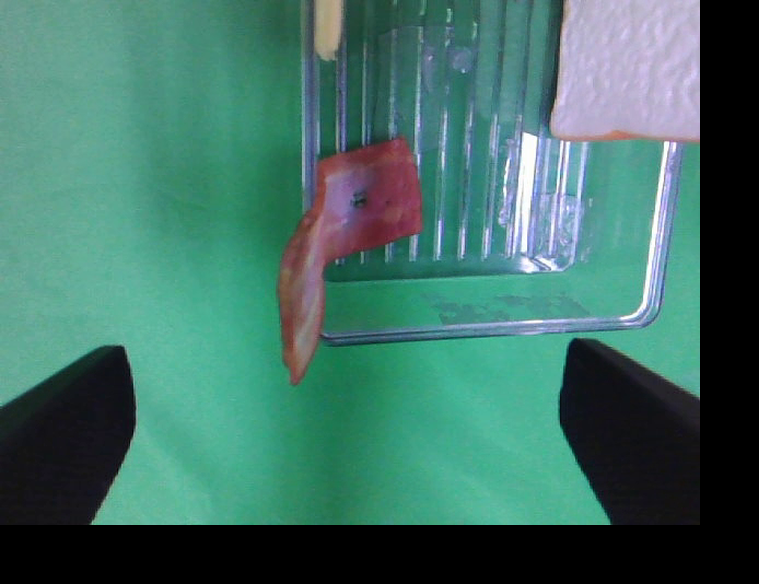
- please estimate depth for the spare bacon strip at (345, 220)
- 228 millimeters
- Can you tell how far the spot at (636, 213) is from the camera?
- 252 millimeters
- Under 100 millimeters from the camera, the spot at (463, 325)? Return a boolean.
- false
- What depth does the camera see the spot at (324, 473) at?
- 260 millimeters
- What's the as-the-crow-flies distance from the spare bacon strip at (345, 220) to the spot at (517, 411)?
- 132 millimeters
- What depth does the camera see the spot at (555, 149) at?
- 238 millimeters
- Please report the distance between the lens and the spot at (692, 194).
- 255 millimeters
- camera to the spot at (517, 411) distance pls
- 268 millimeters
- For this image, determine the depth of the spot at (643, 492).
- 94 millimeters
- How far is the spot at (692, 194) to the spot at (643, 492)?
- 206 millimeters
